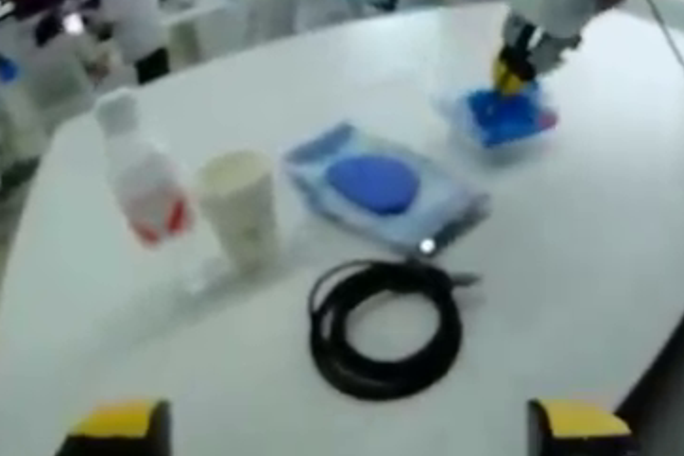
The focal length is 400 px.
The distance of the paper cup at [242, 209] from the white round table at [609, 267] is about 30.6 centimetres.
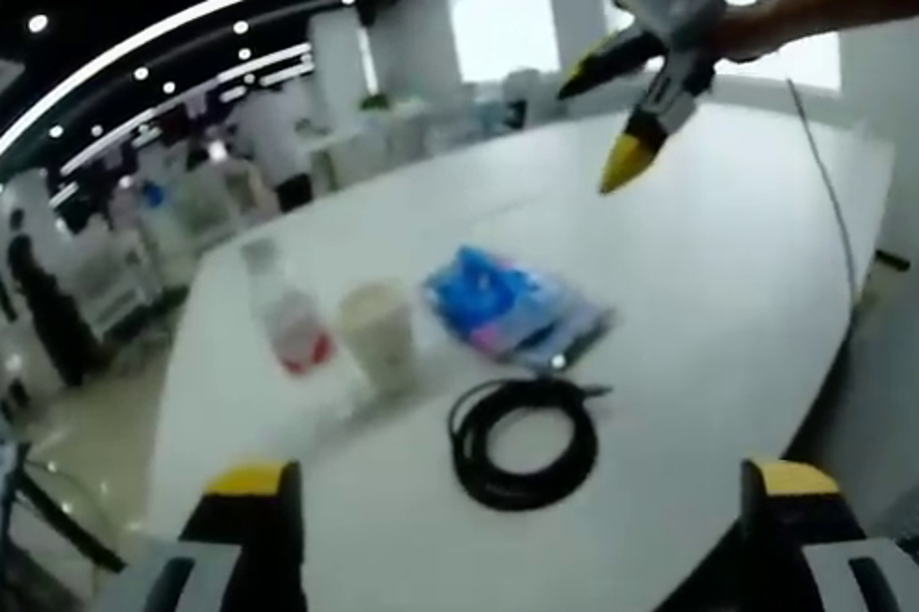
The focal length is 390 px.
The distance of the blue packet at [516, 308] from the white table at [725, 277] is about 25.6 centimetres.
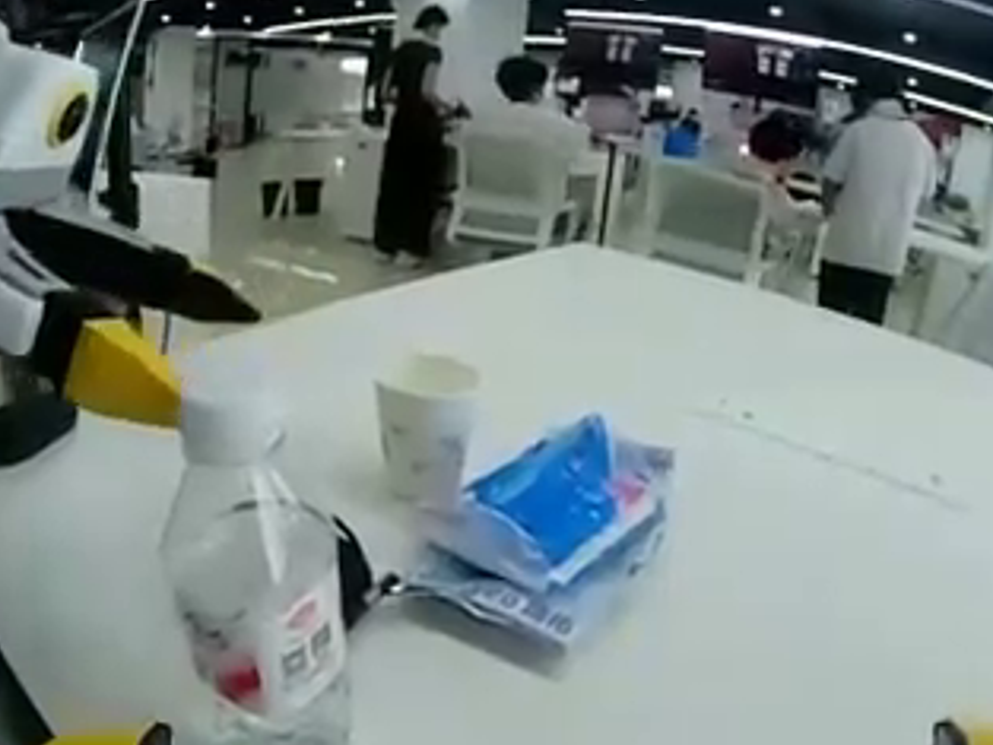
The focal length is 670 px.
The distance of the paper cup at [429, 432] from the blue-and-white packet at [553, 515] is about 10.0 centimetres.
